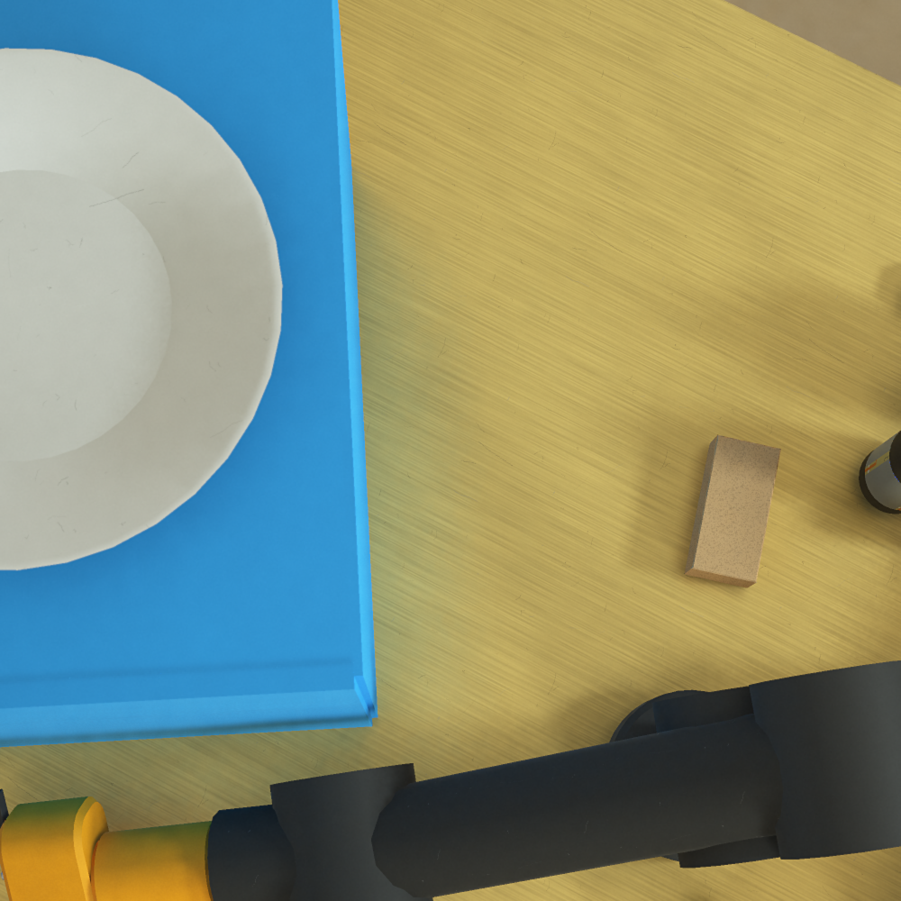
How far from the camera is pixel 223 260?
690mm

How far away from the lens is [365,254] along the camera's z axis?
3.650 feet

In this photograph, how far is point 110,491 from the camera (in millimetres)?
671

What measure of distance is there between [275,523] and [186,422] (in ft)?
0.172

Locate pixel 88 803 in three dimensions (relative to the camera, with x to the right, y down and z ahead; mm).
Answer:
(-193, 188, 925)

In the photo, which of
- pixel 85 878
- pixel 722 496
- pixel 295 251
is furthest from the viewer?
pixel 722 496

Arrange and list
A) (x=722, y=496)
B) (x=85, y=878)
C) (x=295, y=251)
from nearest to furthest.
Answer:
(x=295, y=251), (x=85, y=878), (x=722, y=496)

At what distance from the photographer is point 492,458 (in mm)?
1089

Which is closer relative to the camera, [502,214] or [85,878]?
[85,878]

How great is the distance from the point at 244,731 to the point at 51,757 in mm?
125

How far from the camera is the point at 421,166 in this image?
1125 mm

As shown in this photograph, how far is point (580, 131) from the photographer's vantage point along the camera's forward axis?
1.133 metres

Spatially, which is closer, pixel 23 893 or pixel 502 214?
pixel 23 893

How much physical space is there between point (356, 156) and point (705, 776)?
0.494 metres

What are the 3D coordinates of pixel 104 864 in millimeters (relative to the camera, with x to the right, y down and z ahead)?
(-181, 217, 908)

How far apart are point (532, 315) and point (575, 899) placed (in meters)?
0.362

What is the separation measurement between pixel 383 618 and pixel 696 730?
277 millimetres

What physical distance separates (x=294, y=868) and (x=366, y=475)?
0.278 m

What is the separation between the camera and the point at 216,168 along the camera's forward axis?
692 millimetres

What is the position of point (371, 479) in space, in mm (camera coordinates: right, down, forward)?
(-49, 18, 1084)

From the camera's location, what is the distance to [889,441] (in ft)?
3.402

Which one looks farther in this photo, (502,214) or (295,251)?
(502,214)

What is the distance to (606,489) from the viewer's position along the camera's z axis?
3.567 ft
